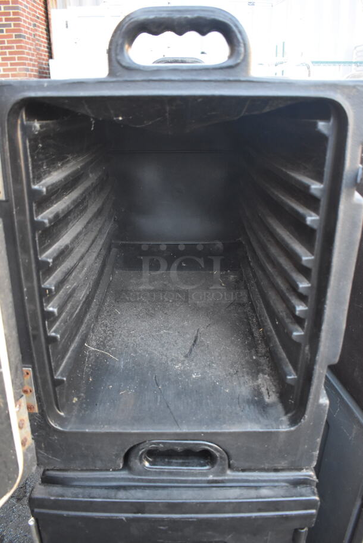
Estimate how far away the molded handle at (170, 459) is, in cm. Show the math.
Edge pixels: (126, 457), (228, 458)
Physical size ≈ 15.1 cm
Size in pixels = √((228 - 126)² + (458 - 457)²) = 102 px
Focal length ≈ 410 px
Distance = focal length × physical size / size in pixels = 410 × 15.1 / 102 = 60.7 cm
